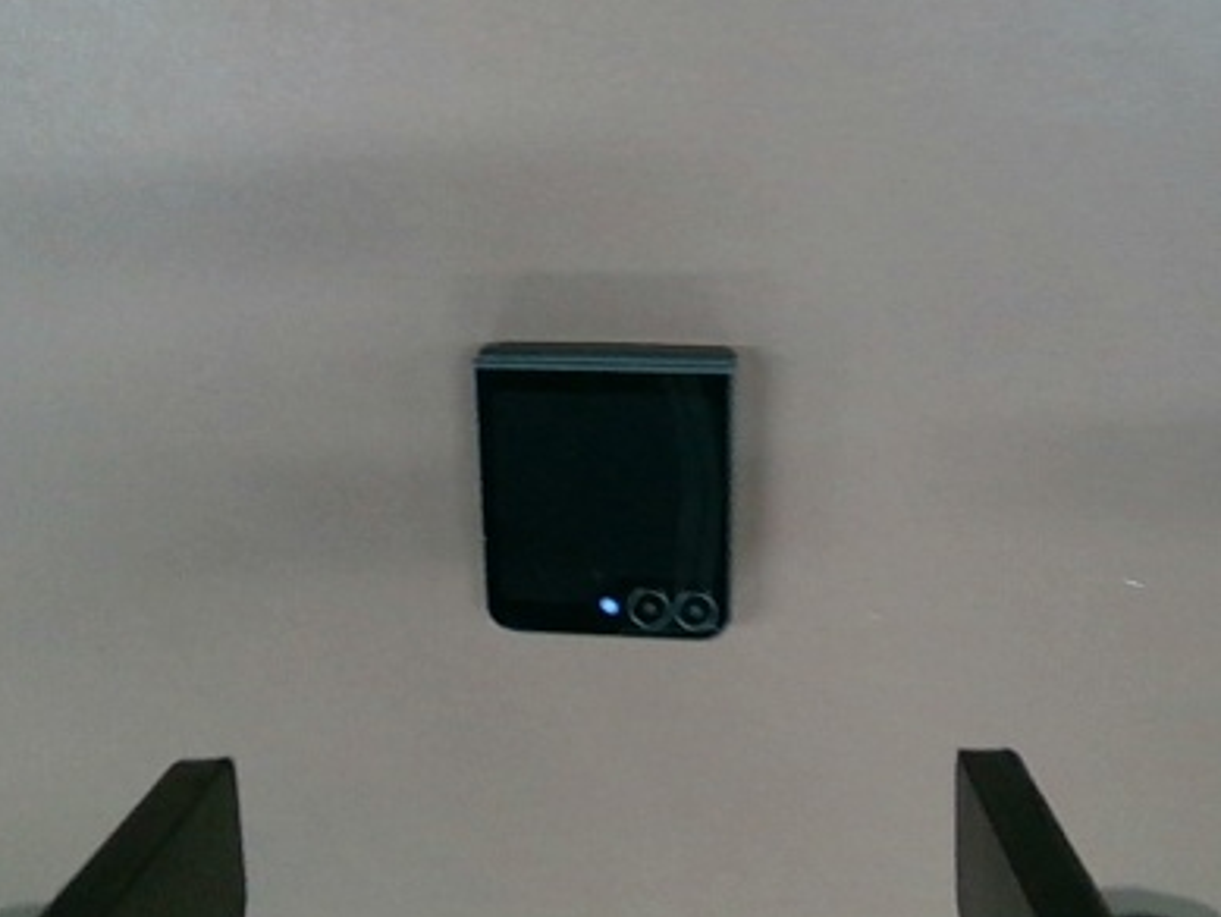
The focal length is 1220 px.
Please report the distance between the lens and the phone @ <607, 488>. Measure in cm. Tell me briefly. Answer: The camera is separated from the phone @ <607, 488> by 33.5 centimeters.
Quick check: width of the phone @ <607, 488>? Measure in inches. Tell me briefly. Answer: The physical width of the phone @ <607, 488> comes out to 2.7 inches.
